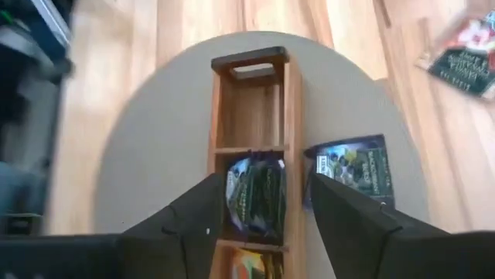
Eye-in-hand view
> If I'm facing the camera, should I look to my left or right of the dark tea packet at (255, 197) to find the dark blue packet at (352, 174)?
Left.
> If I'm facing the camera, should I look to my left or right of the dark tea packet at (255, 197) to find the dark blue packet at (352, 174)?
Left.
